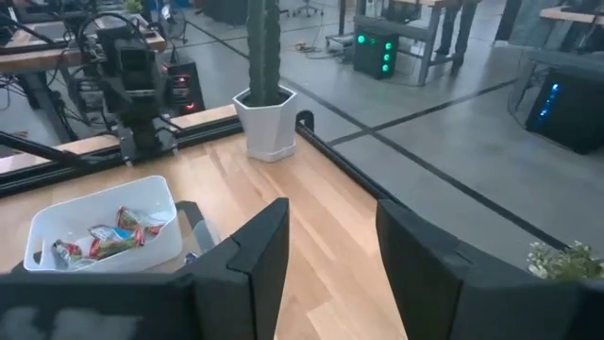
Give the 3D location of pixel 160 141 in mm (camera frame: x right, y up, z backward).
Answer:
(-350, 67, -755)

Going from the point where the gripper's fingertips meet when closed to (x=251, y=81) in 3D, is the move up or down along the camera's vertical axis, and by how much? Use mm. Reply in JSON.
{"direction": "up", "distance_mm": 210}

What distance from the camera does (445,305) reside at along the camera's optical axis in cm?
6.3

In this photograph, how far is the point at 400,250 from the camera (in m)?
0.084

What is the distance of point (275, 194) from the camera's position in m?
0.634

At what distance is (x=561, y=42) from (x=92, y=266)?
4058mm

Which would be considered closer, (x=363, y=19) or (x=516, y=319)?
(x=516, y=319)

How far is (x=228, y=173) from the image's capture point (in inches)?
27.57

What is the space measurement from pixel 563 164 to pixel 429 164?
1.020 meters

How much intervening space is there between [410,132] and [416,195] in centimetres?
89.9

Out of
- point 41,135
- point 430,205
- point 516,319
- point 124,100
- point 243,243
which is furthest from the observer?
point 41,135

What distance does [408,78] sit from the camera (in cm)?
389.6

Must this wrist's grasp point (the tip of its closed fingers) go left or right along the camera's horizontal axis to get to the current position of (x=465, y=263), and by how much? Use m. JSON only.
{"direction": "right", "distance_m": 0.024}

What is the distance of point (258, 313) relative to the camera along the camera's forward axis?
0.072 m

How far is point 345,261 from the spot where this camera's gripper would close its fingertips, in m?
0.411

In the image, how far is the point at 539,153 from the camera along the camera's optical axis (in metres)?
2.424

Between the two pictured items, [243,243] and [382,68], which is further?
[382,68]

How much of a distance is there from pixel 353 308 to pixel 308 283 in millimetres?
76

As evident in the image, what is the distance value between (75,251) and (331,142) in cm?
226.4

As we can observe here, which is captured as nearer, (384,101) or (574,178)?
(574,178)

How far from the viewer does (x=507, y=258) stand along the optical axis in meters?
1.593

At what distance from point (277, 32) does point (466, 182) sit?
199.2 cm

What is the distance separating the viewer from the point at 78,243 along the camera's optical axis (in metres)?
0.511

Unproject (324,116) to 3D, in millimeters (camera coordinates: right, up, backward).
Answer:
(236, 517, -3051)

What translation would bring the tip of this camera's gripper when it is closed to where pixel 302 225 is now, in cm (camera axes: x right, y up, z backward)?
(-0.7, -8.7, -45.0)

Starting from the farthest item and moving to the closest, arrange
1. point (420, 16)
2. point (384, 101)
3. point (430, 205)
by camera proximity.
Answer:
point (420, 16)
point (384, 101)
point (430, 205)

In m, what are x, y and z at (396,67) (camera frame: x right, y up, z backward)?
(1.331, 1.391, -4.173)
